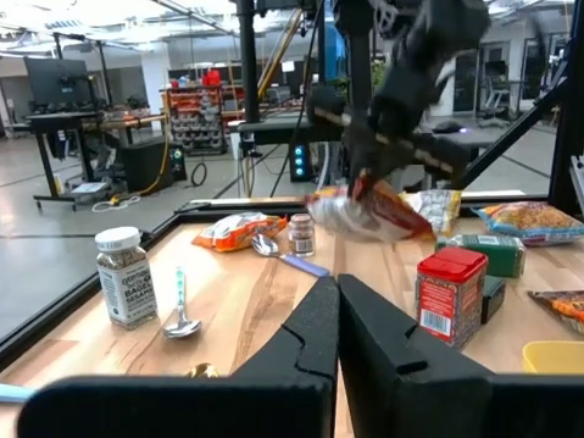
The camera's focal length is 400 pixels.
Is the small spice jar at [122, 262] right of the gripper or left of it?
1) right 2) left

2)

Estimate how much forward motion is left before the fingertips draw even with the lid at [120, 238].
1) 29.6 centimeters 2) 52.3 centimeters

1)

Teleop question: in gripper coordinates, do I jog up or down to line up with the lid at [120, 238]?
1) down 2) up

1)

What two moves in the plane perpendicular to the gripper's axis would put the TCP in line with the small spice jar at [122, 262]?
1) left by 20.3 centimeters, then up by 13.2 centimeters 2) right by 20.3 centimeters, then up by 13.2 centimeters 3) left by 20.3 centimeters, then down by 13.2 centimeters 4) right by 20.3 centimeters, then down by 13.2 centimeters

3)

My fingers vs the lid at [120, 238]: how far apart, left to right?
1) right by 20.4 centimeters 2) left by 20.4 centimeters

2)

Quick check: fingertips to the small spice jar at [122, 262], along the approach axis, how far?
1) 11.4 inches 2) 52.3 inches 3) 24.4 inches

1)

